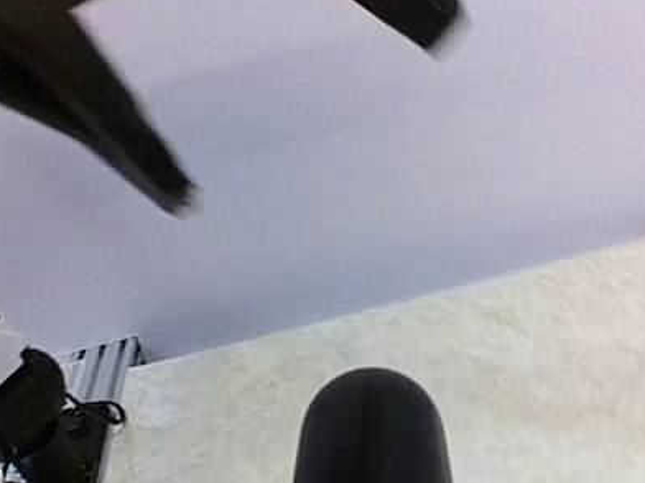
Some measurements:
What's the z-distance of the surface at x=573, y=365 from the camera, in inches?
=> 18.4 inches.
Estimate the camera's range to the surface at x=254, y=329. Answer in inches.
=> 26.9 inches.
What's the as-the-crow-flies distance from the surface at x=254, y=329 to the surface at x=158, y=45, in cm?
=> 35.3 centimeters.
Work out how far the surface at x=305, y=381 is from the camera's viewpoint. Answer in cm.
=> 53.0 centimeters.
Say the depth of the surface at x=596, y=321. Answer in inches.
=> 20.2 inches.
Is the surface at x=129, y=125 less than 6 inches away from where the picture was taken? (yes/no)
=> Yes.
